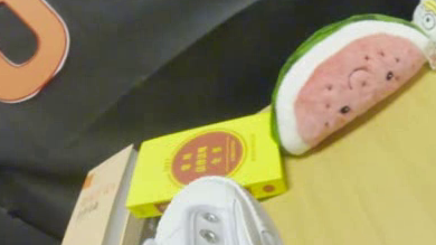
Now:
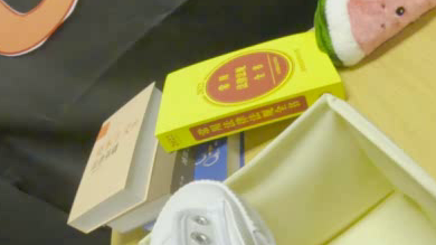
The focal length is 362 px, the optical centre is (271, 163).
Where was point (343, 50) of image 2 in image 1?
[290, 144]
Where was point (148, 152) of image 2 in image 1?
[121, 216]
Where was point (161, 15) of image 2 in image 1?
[141, 77]
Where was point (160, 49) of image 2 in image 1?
[140, 107]
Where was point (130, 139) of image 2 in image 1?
[108, 199]
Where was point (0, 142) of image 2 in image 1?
out of view
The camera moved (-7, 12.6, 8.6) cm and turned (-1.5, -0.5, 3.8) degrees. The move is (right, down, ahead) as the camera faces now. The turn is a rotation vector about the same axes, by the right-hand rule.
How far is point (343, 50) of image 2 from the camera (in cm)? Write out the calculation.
Same point in image 1: (290, 144)
Lens distortion: too large to triangulate
Depth ≈ 47.8 cm
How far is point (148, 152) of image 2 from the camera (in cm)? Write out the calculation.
Same point in image 1: (121, 216)
Lens distortion: too large to triangulate
Depth ≈ 49.8 cm
